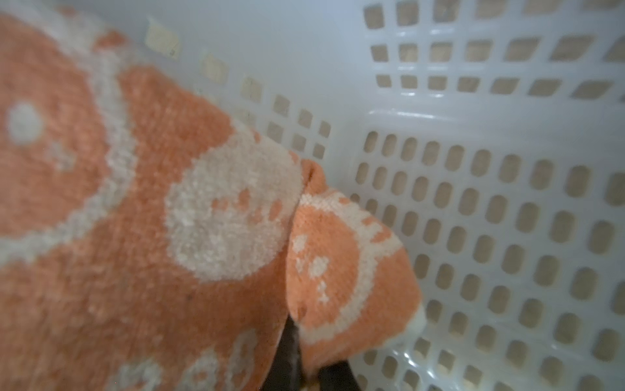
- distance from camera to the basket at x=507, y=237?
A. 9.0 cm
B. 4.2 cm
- A
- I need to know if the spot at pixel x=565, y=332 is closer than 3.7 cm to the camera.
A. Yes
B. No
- B
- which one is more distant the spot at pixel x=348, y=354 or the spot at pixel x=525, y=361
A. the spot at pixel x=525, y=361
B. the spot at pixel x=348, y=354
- A
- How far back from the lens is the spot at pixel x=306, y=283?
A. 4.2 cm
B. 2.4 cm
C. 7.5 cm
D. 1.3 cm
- C
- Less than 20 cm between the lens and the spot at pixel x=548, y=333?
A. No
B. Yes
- B
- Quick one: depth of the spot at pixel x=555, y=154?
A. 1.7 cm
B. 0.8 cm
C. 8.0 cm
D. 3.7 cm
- C
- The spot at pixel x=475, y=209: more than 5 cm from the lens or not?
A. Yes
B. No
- A
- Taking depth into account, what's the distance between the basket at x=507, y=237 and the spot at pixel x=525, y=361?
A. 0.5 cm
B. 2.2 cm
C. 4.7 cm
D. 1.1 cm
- C
